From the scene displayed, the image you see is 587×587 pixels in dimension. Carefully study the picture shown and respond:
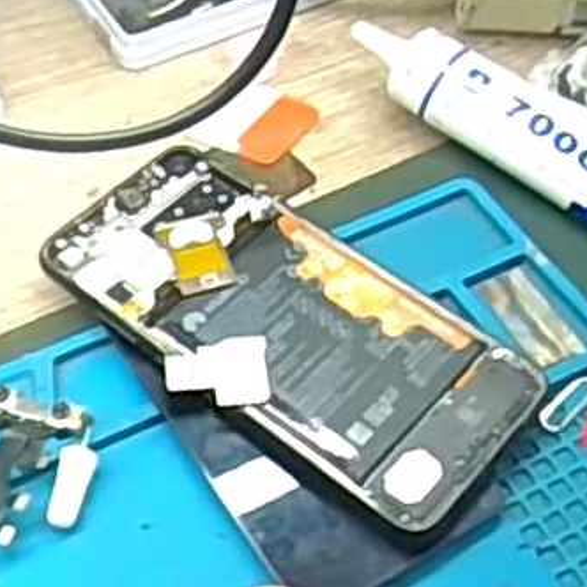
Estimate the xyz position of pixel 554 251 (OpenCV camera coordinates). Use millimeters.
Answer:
(91, -15, 414)

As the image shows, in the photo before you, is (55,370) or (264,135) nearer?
(55,370)

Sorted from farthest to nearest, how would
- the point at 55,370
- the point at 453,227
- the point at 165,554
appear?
the point at 453,227, the point at 55,370, the point at 165,554

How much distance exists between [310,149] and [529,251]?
3.71 inches

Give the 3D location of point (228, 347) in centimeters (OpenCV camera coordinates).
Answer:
(-2.0, 1.7, 36.3)

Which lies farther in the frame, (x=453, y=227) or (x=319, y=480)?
(x=453, y=227)

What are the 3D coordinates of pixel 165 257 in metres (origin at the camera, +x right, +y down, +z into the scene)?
(-0.043, -0.012, 0.389)

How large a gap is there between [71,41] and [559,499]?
276 mm

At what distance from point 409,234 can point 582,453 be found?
96 millimetres

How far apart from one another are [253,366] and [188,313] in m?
0.029

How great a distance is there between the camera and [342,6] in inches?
19.90

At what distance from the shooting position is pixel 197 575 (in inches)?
13.03

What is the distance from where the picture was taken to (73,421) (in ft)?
1.155

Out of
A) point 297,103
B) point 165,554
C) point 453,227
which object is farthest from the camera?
point 297,103

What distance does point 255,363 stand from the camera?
360 mm

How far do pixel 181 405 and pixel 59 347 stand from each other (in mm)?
48

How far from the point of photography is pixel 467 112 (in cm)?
43.1

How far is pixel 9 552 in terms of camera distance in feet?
1.098

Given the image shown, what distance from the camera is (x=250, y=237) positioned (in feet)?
1.291

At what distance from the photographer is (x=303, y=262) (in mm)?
388

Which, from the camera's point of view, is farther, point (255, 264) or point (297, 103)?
point (297, 103)

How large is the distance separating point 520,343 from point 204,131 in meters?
0.147

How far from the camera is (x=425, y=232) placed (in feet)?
1.354
